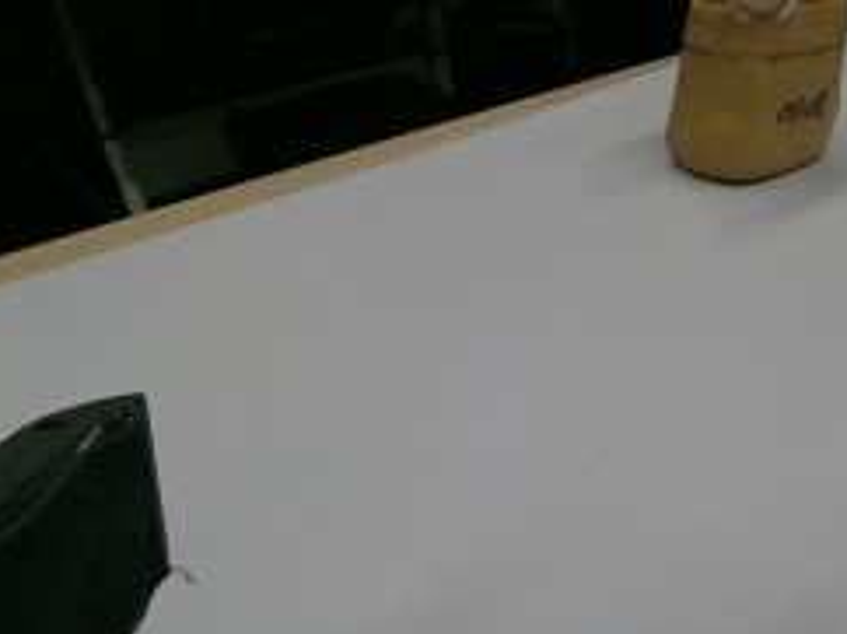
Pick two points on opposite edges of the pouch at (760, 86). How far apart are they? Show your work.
Physical size ≈ 7.8 cm
Edge pixels: (679, 73), (837, 100)
Size in pixels = √((837 - 679)² + (100 - 73)²) = 160 px
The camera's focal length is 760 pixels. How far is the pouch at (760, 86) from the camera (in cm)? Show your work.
Distance from the camera = focal length × physical size / size in pixels = 760 × 7.8 / 160 = 37.0 cm
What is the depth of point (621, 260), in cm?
33.1
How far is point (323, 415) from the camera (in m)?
0.26
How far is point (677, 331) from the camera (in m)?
0.28
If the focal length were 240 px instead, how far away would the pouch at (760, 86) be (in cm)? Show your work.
Distance from the camera = focal length × physical size / size in pixels = 240 × 7.8 / 160 = 11.7 cm
